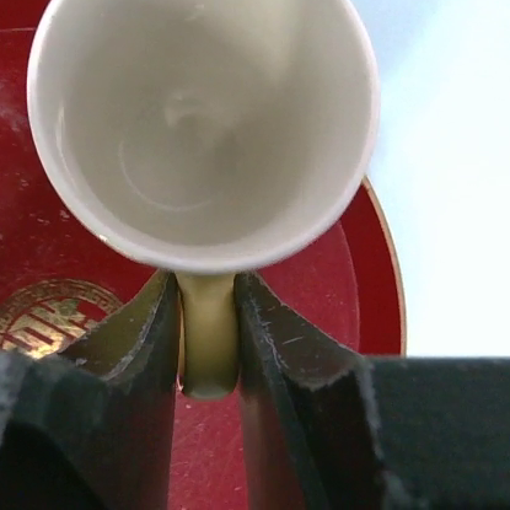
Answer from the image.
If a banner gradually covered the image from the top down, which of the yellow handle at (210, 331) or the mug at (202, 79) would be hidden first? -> the mug
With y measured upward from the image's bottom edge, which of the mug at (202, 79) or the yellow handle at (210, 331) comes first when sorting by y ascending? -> the yellow handle
